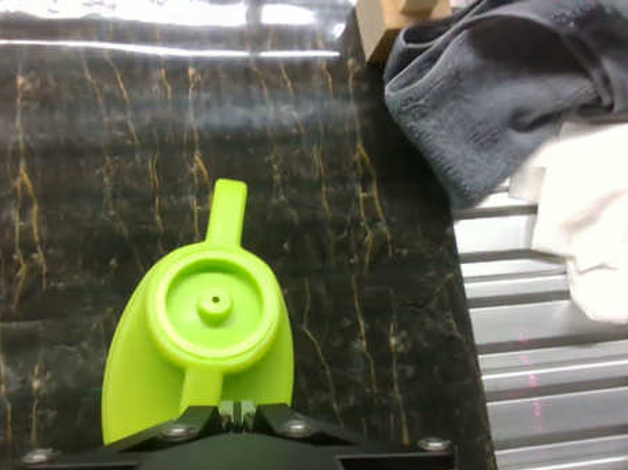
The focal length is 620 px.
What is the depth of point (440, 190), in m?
0.560
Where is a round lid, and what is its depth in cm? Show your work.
Pixel: (215, 311)
Edges: (150, 305), (279, 309)
Size in the image = √((279 - 150)² + (309 - 305)²) = 129 px
Actual size ≈ 7.4 cm
Distance = focal length · actual size / size in the image = 620 · 7.4 / 129 = 35.6 cm
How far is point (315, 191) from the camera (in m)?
0.548
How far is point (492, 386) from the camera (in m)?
0.532
